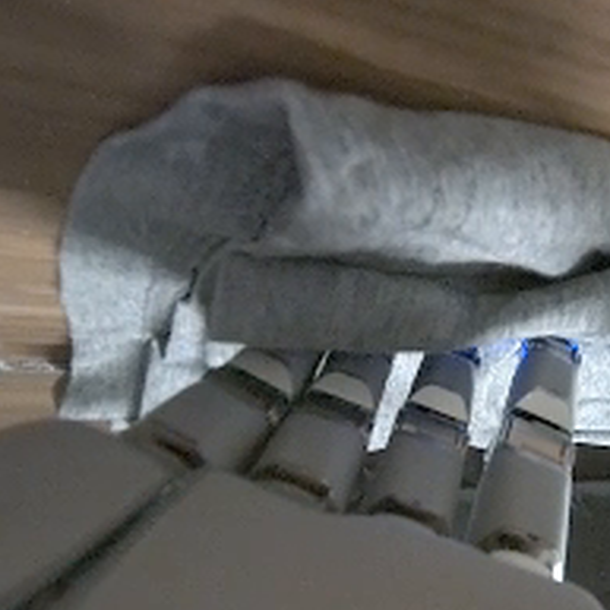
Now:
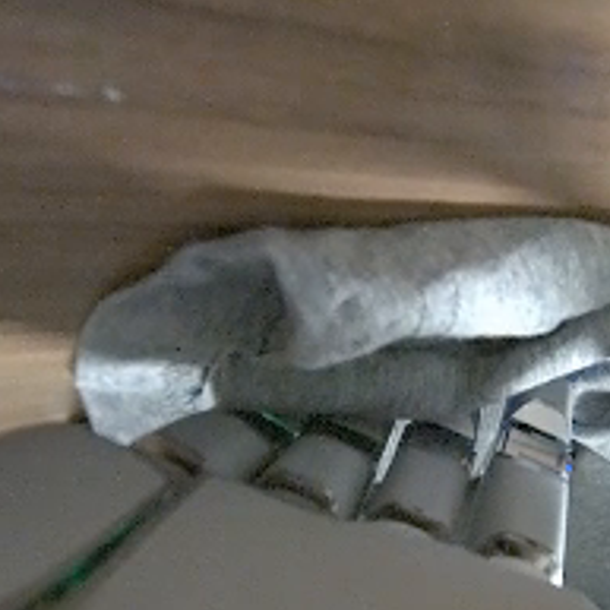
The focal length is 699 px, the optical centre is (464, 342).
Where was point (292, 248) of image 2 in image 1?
moved
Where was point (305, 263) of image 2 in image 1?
moved
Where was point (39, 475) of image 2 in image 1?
on the gripper
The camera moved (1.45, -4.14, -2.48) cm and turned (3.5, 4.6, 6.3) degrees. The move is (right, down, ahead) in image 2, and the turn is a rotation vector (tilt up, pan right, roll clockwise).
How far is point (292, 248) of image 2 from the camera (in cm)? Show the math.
Match in image 1: it moved, so can't triangulate
Estimated depth ≈ 9.4 cm
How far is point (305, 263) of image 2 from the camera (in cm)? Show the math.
Match in image 1: it moved, so can't triangulate
Estimated depth ≈ 9.4 cm
